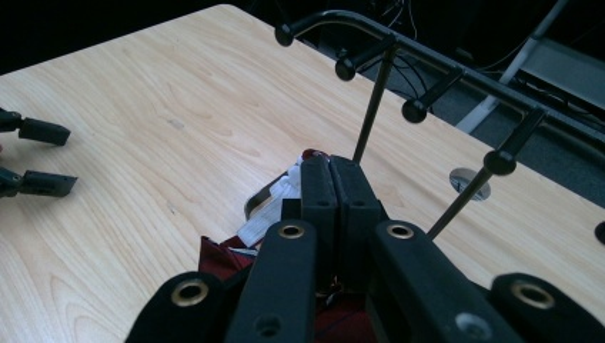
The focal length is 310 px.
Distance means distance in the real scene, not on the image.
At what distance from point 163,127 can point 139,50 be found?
18.7cm

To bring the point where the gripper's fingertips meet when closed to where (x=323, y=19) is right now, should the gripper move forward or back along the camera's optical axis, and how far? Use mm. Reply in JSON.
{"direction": "forward", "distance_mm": 85}

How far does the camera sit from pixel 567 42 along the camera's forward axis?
1248 mm

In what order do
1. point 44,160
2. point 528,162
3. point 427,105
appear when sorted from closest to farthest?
point 427,105
point 44,160
point 528,162

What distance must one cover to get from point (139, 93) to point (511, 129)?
160.0cm

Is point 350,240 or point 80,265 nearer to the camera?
point 350,240

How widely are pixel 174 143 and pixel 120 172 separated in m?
0.066

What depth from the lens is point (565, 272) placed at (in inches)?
12.19

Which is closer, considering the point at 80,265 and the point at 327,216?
the point at 327,216

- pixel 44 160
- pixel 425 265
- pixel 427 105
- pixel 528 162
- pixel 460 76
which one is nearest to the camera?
pixel 425 265

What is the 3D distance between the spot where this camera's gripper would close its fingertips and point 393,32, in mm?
127

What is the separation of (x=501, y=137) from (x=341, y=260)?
1.618 meters

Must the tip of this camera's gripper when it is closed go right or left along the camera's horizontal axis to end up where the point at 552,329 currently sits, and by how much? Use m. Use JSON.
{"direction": "right", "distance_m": 0.030}

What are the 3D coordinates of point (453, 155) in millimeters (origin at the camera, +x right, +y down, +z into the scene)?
(195, -21, 400)

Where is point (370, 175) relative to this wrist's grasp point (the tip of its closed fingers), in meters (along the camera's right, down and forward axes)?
(0.071, -0.002, 0.253)

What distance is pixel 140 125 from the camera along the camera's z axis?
383 mm

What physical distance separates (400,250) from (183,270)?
0.860 ft

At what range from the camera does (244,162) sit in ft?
1.182

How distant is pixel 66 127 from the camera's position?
0.370m

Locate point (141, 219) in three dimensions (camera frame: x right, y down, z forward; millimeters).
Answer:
(-157, 47, 303)

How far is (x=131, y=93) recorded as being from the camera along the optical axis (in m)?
0.418

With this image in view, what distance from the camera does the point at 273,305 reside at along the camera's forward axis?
51 millimetres

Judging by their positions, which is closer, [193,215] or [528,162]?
[193,215]

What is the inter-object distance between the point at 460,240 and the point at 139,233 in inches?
12.61

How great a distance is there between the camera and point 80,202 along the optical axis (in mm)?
309

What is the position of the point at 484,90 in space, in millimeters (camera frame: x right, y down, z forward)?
(99, -43, 167)

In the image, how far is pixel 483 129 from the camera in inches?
56.54
